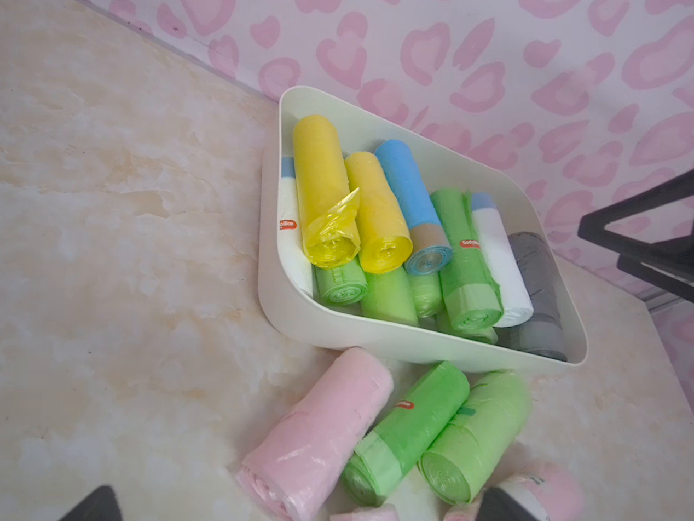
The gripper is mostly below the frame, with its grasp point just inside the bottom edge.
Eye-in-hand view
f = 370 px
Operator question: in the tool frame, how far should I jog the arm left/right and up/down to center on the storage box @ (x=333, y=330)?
2.8 cm to the right / 6.6 cm down
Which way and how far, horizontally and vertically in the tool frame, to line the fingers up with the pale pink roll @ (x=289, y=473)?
0.6 cm to the left / 11.3 cm down
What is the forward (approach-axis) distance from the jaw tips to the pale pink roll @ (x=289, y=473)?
10.1 cm
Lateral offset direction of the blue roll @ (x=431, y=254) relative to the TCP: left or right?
right
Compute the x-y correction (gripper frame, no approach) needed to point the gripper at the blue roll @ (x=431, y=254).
12.7 cm to the right / 3.5 cm down
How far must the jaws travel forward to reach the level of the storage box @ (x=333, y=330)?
18.9 cm
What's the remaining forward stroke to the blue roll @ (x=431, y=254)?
26.5 cm
